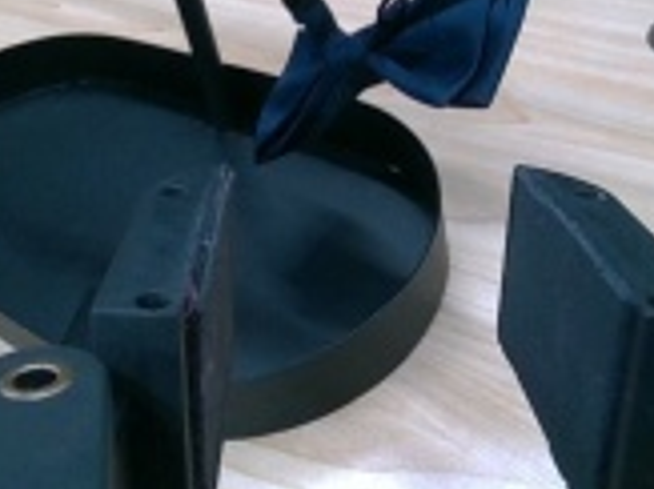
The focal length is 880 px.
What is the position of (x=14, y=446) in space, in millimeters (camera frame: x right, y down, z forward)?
(-22, 14, 62)

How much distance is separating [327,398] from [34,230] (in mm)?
173

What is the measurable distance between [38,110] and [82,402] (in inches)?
16.40

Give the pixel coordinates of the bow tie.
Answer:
[395, 42]

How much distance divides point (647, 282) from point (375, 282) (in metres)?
0.244

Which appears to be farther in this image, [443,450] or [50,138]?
[50,138]

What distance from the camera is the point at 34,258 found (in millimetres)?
366

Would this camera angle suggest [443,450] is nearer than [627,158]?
Yes

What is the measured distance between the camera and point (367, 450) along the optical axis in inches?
10.72

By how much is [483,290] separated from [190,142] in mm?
166

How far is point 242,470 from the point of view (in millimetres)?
274

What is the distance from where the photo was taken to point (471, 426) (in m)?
0.272

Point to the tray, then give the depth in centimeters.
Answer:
[395, 310], 27.6 centimeters

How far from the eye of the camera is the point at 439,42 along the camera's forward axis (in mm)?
258

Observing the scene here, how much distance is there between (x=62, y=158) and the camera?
0.417 metres

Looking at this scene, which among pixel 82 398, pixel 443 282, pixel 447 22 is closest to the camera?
pixel 82 398

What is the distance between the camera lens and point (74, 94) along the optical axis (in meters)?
0.459

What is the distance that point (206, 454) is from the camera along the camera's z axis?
0.080 meters

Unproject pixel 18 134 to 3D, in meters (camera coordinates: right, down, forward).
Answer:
(-0.159, -0.057, 0.441)
